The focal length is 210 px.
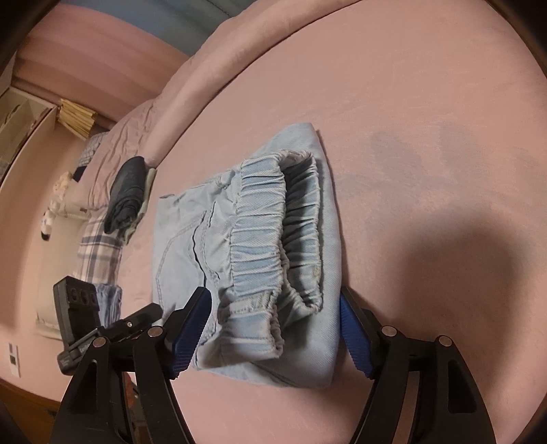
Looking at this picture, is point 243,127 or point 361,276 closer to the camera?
point 361,276

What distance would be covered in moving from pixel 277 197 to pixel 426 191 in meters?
0.076

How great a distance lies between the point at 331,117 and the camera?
0.427ft

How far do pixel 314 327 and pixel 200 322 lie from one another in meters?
0.057

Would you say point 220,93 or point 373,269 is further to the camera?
point 220,93

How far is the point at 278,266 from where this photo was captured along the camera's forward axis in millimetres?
96

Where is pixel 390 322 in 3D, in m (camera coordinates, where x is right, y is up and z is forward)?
(0.051, -0.039, 0.076)

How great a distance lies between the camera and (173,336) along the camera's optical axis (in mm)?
70

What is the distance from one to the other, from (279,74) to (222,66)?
0.577ft

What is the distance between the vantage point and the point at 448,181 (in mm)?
69

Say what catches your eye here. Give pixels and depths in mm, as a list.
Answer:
- elastic waistband (260,239): 104 mm
- pants (246,260): 104 mm
- dark folded garment (127,195): 445 mm

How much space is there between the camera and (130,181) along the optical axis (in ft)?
1.516

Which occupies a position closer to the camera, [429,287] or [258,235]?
[429,287]

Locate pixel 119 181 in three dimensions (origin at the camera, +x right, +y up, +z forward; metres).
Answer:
(-0.429, 0.141, 0.462)

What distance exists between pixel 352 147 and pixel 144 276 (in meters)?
0.374

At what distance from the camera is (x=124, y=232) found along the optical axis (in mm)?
523

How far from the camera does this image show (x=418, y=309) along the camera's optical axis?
0.231 feet

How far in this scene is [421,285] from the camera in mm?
73
